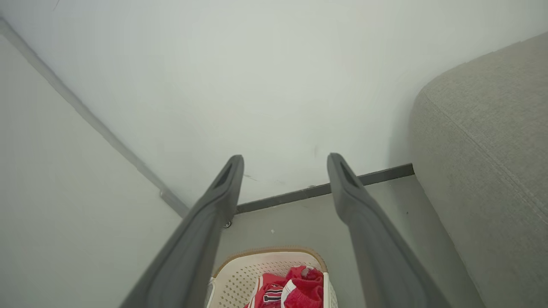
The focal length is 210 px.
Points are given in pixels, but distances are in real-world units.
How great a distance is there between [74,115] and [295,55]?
0.673m

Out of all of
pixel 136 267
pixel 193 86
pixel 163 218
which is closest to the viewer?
pixel 193 86

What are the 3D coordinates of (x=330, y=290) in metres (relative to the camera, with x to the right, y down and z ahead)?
(0.101, 0.257, 0.384)

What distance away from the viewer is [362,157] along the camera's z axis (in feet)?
2.052

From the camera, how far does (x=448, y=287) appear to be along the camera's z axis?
40.9 centimetres

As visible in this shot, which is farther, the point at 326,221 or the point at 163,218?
the point at 163,218

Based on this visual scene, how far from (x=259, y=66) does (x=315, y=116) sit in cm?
19.1

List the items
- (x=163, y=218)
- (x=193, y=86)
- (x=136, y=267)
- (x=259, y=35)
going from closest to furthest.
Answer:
(x=259, y=35) → (x=193, y=86) → (x=136, y=267) → (x=163, y=218)

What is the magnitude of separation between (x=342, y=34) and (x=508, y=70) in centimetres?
27.8

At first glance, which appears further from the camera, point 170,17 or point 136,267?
point 136,267

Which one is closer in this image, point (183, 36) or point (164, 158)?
point (183, 36)

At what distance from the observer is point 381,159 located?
0.620 m

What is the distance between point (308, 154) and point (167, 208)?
1.894 ft

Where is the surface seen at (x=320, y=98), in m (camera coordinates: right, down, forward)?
(0.115, -0.133, 0.531)

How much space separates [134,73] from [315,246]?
698 mm

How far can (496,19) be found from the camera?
378 millimetres

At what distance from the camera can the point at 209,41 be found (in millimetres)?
486

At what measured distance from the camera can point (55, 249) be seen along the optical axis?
1.636ft

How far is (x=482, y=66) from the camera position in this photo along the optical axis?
1.091 feet

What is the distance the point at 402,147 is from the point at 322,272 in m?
0.394

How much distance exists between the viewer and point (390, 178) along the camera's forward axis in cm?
65.5

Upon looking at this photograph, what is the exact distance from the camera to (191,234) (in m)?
0.069

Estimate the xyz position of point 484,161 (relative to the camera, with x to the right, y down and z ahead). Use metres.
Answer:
(0.254, 0.013, 0.249)
